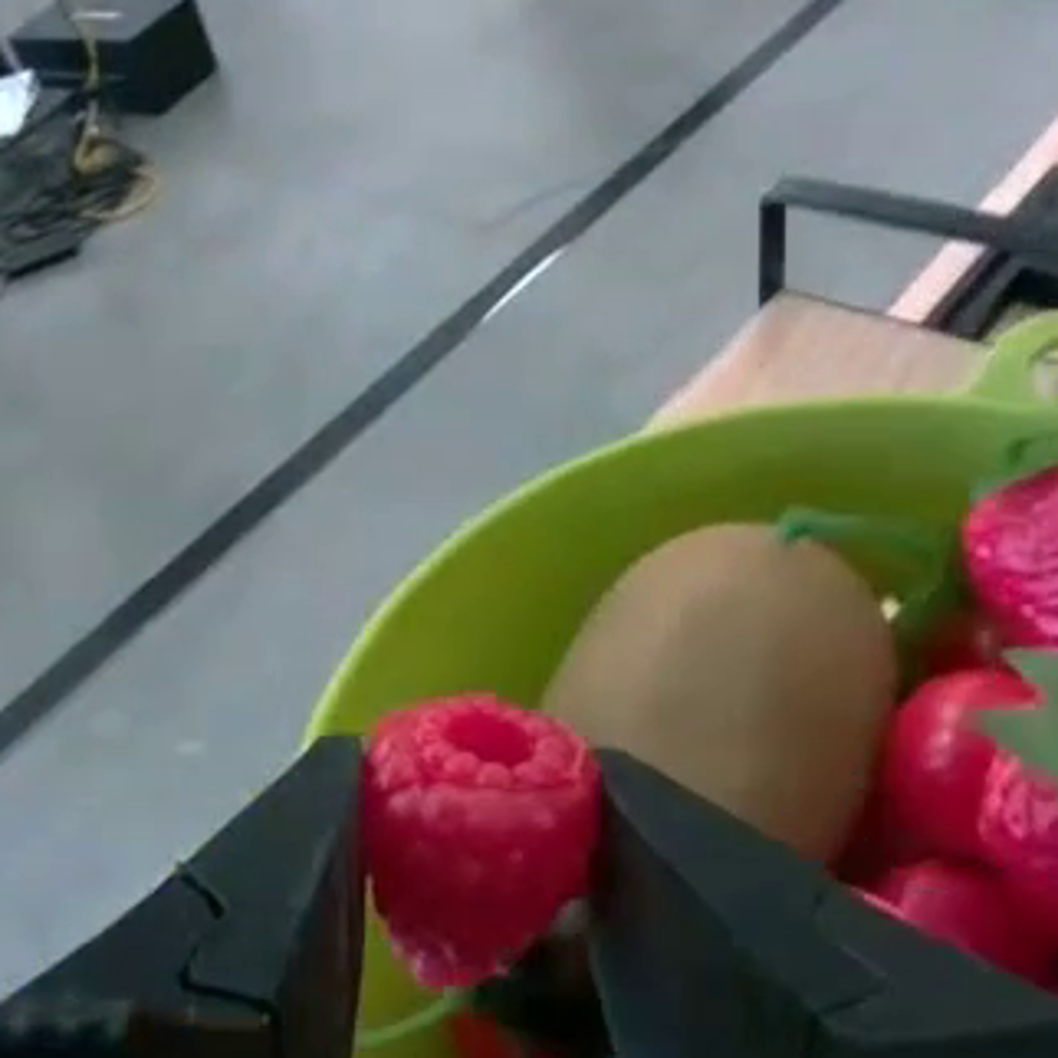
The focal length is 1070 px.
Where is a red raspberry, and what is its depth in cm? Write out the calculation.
Position in the image: (474, 829)
Endpoints: (483, 694), (483, 980)
Apparent size = 980 - 694 = 286 px
Actual size ≈ 2.7 cm
Distance from the camera = focal length * actual size / apparent size = 1070 * 2.7 / 286 = 10.1 cm
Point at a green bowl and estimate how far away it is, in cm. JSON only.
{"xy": [596, 560], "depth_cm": 17.3}
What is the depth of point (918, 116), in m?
2.14
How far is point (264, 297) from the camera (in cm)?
230.1
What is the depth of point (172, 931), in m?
0.07
